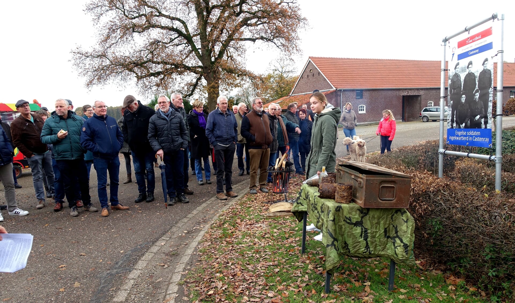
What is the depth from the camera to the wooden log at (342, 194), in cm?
338.3
